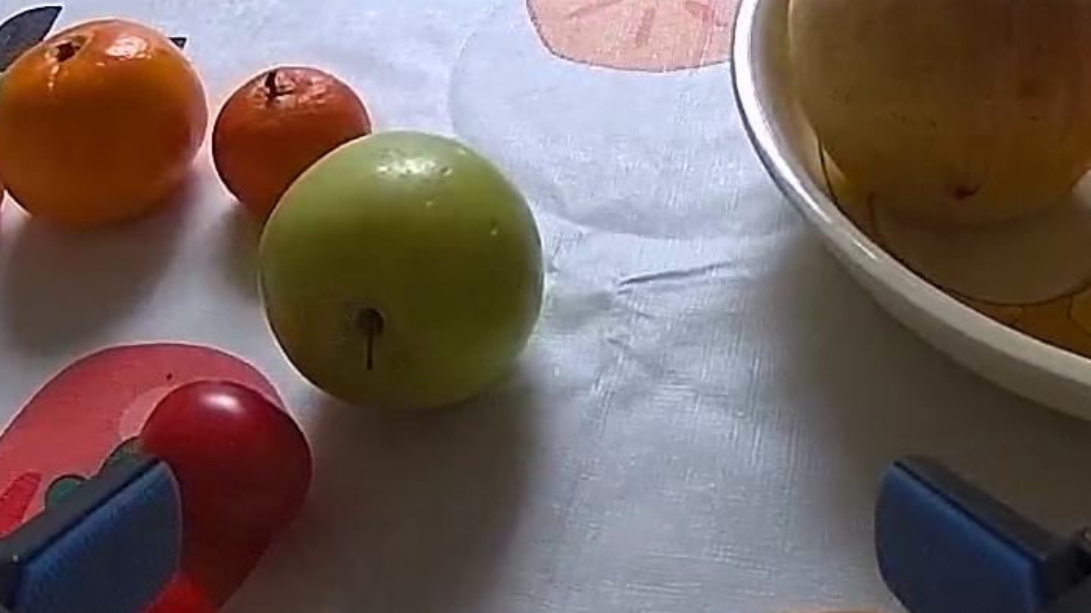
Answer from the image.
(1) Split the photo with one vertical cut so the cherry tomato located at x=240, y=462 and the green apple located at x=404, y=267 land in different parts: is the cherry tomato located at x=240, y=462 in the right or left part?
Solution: left
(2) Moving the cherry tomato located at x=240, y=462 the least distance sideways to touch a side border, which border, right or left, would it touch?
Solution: left
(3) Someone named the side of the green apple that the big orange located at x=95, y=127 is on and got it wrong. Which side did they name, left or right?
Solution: right
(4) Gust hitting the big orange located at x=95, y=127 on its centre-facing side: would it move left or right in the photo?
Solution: left
